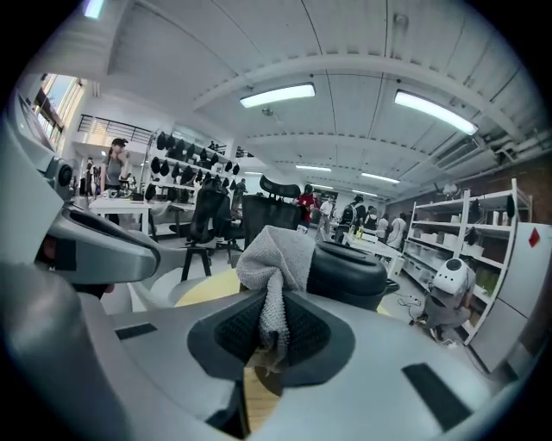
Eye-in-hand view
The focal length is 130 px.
### At what distance from the camera does the point at <329, 108> appear? I need it in cm.
~182 centimetres

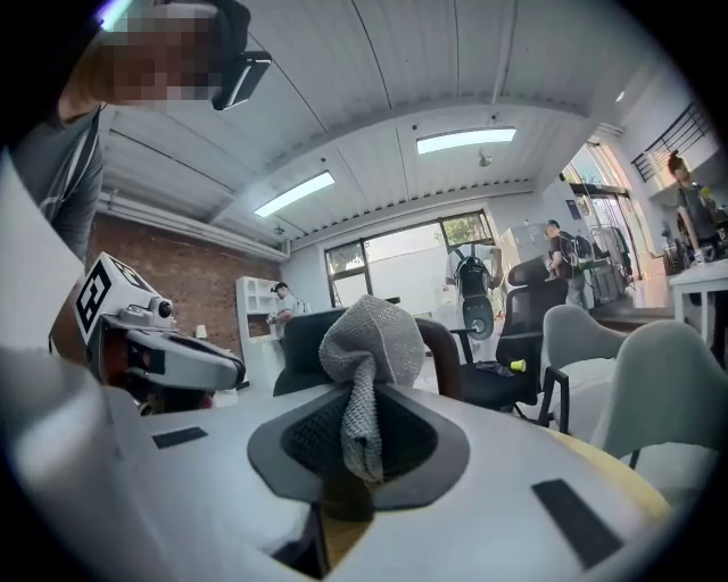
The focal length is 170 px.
### At what distance from the camera does the point at <499, 272> appear? I need it in cm.
~159 centimetres

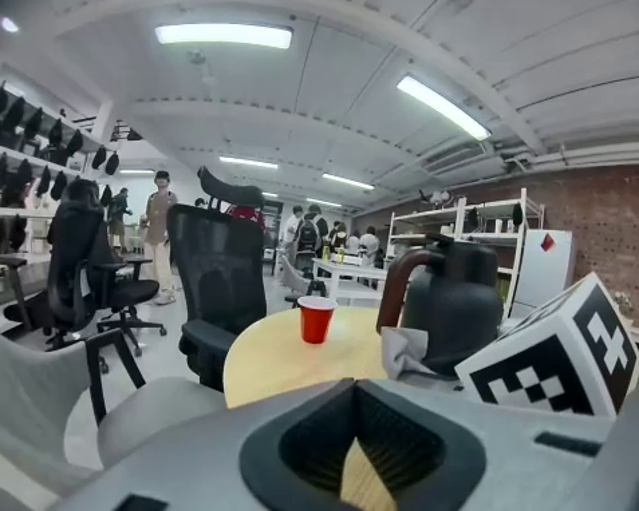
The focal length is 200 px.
### At what distance from the camera does the point at <330, 137> appear? I need it in cm.
~333 centimetres

